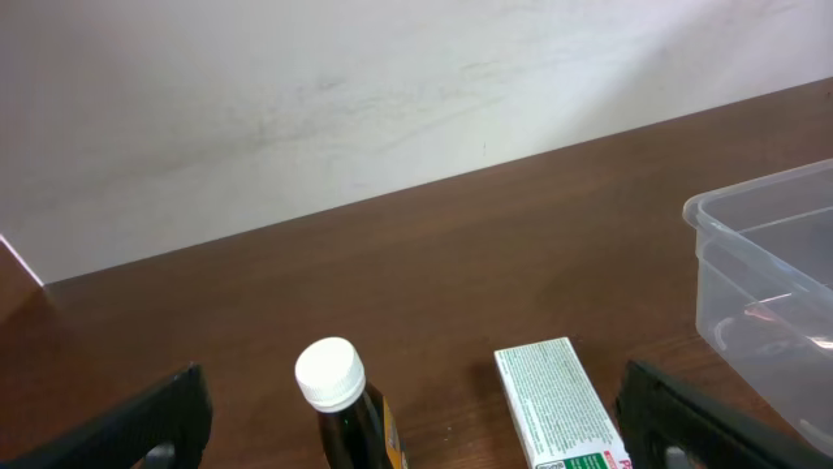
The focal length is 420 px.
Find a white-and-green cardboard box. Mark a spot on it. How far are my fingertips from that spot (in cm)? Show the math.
Where the fingertips would meet: at (413, 385), depth ~ 9.5 cm
White-and-green cardboard box: at (565, 429), depth ~ 23.3 cm
Ahead = object depth - fingertip depth = 23.3 - 9.5 = 13.8 cm
Right of the fingertips ~ 8.3 cm
Down from the fingertips ~ 7.3 cm
Total distance = sqrt(ahead**2 + right**2 + down**2) = sqrt(13.8**2 + 8.3**2 + 7.3**2) = 17.7 cm
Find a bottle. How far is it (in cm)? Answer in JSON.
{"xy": [359, 438], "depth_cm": 18.6}
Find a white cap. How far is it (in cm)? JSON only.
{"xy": [340, 360], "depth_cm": 17.4}
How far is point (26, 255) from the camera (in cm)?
64.3
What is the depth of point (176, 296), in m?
0.529
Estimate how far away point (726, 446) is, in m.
0.063
